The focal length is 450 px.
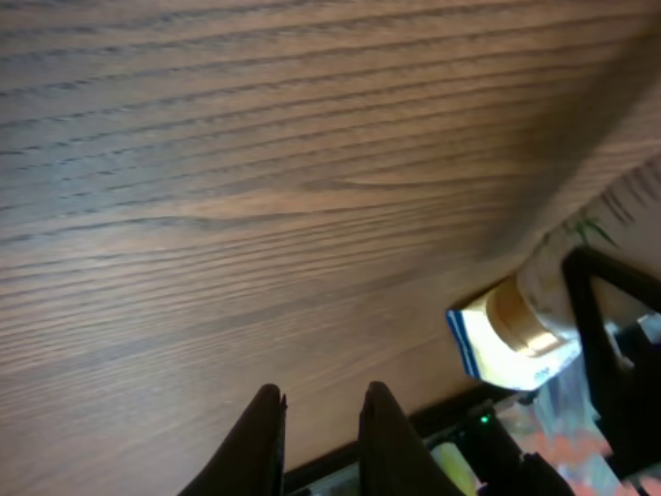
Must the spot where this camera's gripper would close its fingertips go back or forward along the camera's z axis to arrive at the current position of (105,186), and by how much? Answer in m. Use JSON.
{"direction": "forward", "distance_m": 0.033}

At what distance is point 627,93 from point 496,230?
9.6 cm

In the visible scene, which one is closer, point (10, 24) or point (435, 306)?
point (10, 24)

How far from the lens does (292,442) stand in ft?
1.26

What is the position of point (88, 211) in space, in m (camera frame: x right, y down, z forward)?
(-0.073, -0.011, 0.132)

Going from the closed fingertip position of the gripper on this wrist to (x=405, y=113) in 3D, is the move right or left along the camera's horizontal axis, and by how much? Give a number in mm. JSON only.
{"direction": "right", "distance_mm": 32}

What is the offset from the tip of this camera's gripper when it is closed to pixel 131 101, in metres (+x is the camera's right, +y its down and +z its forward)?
(-0.048, -0.072, 0.020)

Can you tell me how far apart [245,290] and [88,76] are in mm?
111

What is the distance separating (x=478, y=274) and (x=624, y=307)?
99 mm

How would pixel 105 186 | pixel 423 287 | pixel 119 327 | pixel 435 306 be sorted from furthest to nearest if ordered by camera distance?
pixel 435 306 > pixel 423 287 > pixel 119 327 > pixel 105 186

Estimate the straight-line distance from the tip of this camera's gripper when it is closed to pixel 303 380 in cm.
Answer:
21.2

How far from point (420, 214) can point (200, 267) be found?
109 millimetres

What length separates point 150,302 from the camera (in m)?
0.17

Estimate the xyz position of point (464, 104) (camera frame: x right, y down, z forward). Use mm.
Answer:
(53, -57, 178)

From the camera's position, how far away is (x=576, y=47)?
186 mm

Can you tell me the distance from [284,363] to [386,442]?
20.6 cm

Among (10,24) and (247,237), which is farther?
(247,237)

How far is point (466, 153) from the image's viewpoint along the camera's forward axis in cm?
20.3

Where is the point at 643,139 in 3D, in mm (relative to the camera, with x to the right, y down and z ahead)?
(194, -67, 281)

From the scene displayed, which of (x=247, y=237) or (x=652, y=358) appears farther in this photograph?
(x=652, y=358)

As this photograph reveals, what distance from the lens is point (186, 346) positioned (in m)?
0.20

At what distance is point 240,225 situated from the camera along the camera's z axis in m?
0.17

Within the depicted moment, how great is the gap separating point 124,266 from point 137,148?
0.05m

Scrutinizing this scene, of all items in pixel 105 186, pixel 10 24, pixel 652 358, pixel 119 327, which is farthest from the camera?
pixel 652 358

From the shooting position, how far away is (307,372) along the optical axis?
11.54 inches

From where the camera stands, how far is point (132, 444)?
0.815 feet

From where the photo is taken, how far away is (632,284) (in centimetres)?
21.1
